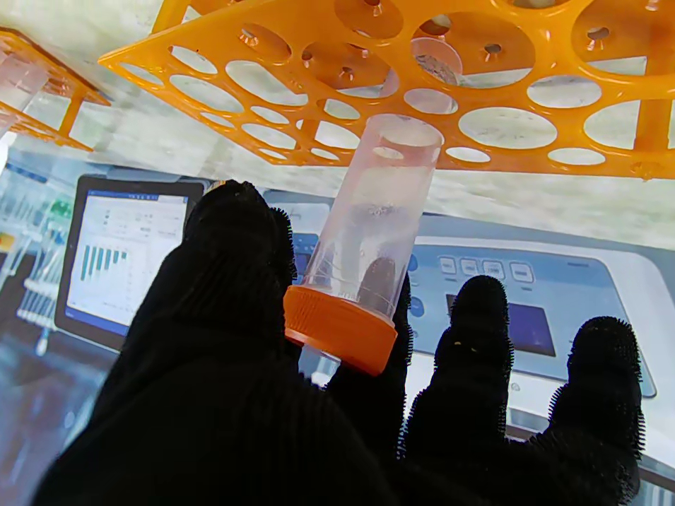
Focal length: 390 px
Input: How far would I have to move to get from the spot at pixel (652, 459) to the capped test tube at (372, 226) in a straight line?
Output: 54.3 cm
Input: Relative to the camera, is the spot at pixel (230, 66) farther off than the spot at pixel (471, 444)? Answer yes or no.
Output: yes
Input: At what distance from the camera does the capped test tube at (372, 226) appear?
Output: 11.9 cm
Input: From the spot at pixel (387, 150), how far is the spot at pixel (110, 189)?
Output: 100.0 cm
